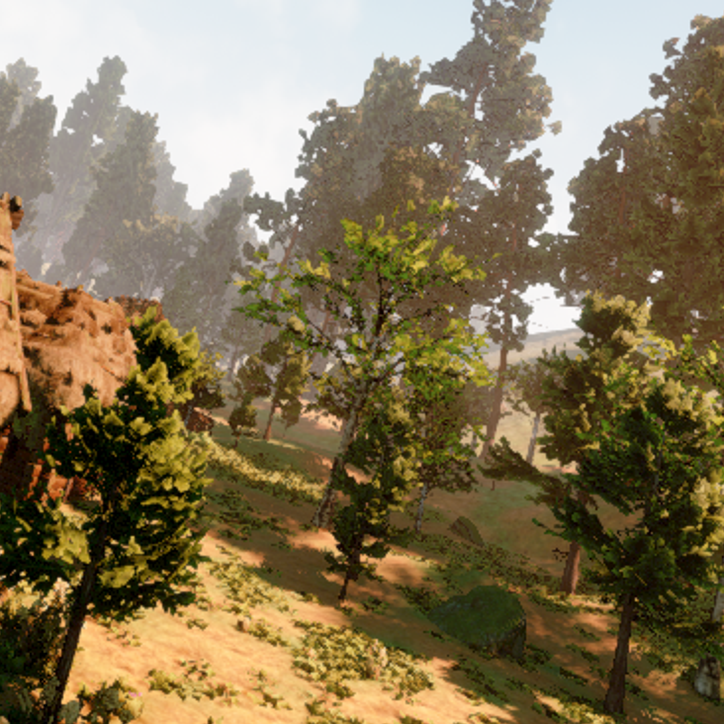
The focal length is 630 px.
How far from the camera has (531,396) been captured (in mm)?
58421

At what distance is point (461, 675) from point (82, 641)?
9.86 metres

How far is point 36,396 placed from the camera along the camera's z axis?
683 inches

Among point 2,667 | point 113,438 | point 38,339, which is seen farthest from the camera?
point 38,339

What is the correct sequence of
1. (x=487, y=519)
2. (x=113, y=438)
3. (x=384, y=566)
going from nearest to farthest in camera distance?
1. (x=113, y=438)
2. (x=384, y=566)
3. (x=487, y=519)

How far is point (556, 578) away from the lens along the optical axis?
111ft

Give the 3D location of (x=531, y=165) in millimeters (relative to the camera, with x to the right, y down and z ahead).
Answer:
(16226, -19813, 64416)

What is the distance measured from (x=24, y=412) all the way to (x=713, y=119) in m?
50.4

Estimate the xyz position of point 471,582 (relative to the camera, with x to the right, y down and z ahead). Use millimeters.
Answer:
(3756, 7966, 25523)

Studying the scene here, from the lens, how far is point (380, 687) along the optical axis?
597 inches

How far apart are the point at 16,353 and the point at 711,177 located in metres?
47.5

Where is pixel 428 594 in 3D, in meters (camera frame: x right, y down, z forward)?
(2.06, 8.03, 24.12)

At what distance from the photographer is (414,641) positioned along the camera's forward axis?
62.1 ft

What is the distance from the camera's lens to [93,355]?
1901 centimetres

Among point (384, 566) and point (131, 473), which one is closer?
point (131, 473)

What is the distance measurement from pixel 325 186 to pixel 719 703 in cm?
6037

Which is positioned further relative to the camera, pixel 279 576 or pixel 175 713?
pixel 279 576

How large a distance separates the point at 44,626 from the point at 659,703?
17691mm

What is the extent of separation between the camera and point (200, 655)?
13433mm

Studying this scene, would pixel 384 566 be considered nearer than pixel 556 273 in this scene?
Yes

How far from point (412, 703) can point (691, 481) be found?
32.6 ft

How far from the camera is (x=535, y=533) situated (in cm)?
3983

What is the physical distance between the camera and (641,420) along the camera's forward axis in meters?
19.0
